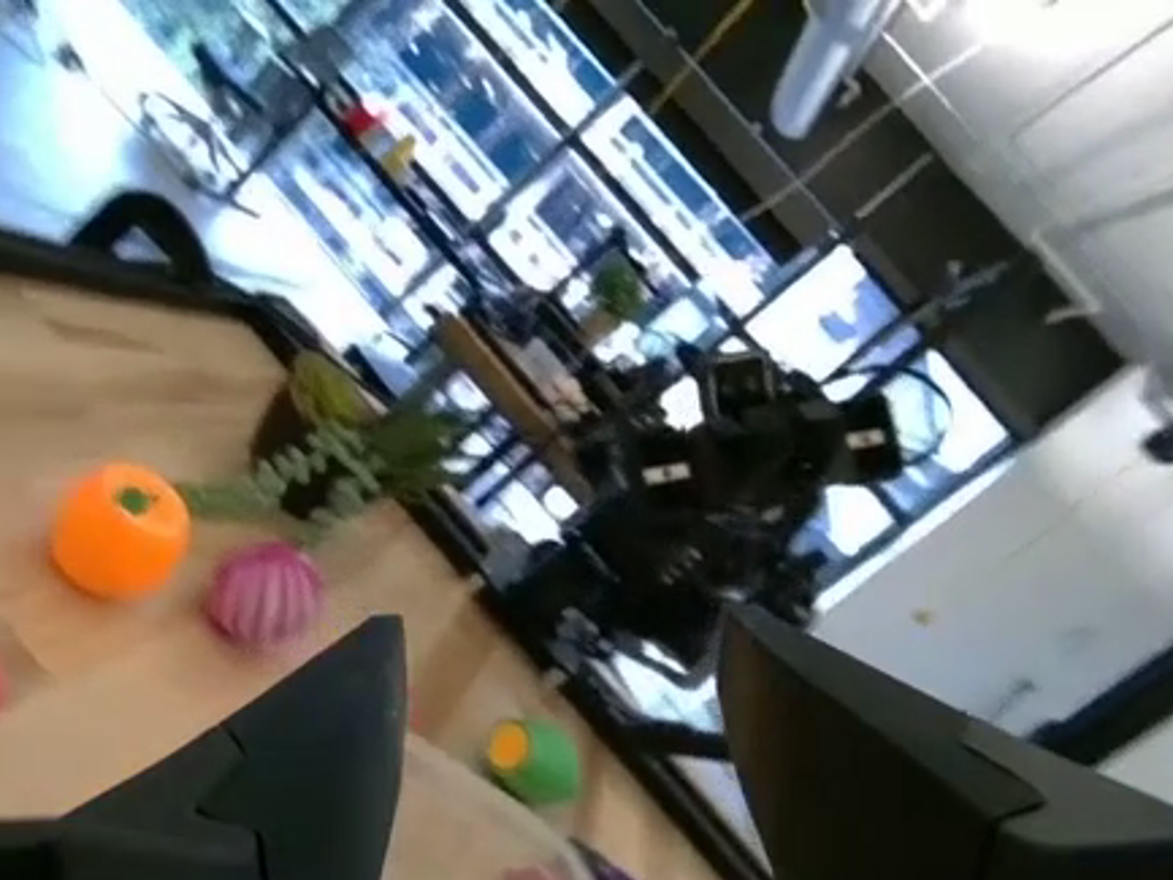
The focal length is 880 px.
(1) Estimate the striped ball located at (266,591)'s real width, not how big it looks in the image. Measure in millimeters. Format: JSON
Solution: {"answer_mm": 51}
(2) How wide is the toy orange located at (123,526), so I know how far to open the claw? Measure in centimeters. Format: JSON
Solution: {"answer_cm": 5.0}
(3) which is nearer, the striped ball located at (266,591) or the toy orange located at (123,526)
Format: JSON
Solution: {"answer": "toy orange"}
